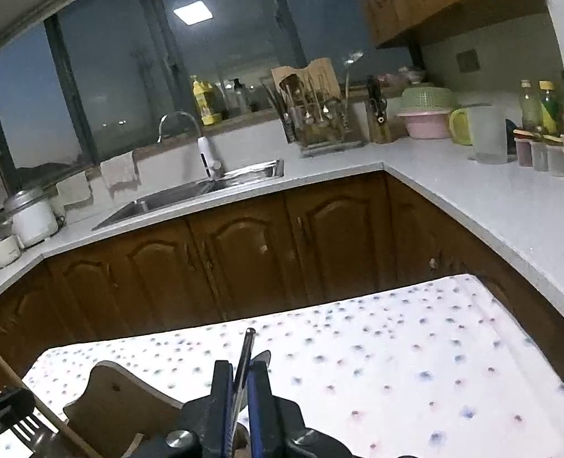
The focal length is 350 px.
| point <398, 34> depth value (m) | 1.25 |
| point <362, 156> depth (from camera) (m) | 1.29 |
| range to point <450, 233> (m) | 0.69 |
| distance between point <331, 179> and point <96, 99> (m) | 1.50 |
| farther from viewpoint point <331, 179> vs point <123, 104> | point <123, 104> |
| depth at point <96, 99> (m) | 1.75 |
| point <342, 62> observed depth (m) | 1.67 |
